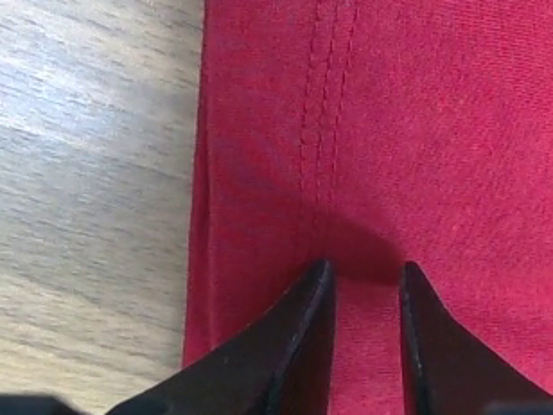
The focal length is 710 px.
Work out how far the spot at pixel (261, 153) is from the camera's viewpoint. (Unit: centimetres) 13.7 cm
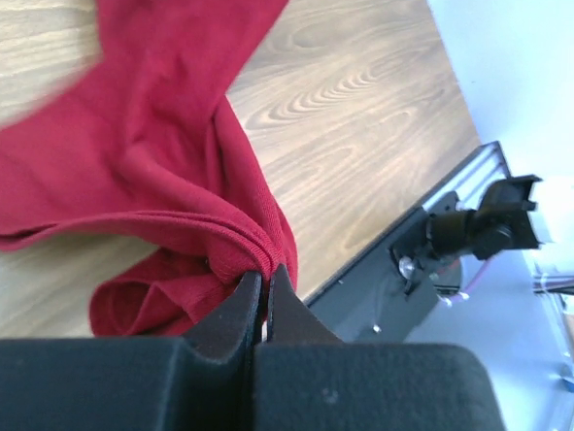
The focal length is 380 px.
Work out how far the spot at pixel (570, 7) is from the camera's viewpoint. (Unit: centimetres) 57.9 cm
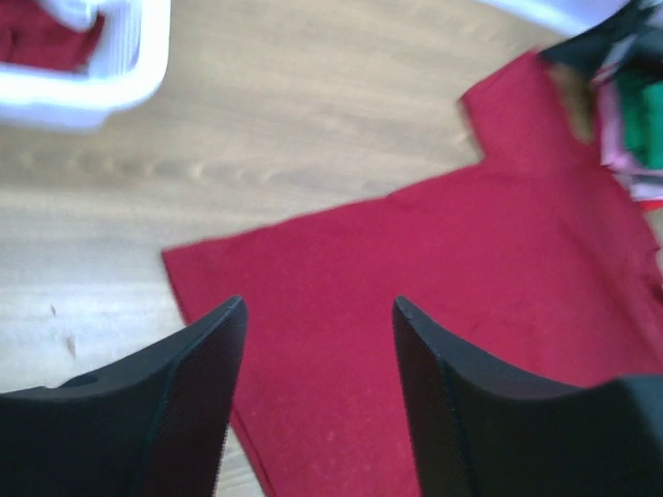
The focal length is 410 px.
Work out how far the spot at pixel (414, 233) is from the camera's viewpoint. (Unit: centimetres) 40.4 cm
